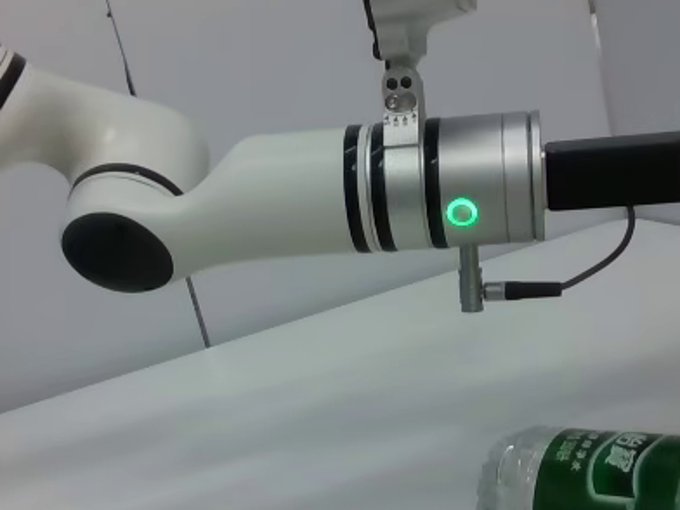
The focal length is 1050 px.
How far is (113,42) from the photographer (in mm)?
826

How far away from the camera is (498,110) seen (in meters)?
0.922

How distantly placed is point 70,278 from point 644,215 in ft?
1.644

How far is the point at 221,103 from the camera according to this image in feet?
2.811

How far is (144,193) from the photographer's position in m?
0.459

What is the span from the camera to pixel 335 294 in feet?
2.986

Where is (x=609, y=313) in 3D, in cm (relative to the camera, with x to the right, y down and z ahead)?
(18.5, 4.0, 71.8)

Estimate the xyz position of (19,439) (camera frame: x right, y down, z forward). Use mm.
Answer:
(-230, 133, 755)

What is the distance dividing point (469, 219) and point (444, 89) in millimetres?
490

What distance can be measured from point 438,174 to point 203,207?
10.1 cm

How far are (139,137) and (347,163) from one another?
10.5 centimetres

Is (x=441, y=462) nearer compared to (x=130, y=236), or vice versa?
(x=130, y=236)

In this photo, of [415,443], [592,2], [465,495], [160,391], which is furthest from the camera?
[592,2]

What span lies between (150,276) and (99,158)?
0.058 m

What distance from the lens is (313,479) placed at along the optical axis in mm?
563

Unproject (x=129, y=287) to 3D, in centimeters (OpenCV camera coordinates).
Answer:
(-9.4, 1.4, 47.1)

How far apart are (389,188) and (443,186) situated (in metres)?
0.022

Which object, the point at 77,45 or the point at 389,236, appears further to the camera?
the point at 77,45

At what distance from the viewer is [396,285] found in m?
0.923

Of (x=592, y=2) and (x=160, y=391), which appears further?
(x=592, y=2)

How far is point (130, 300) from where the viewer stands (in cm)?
86.5

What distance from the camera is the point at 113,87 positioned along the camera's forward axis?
83.1cm

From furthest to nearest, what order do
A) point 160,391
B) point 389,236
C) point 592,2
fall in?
point 592,2, point 160,391, point 389,236
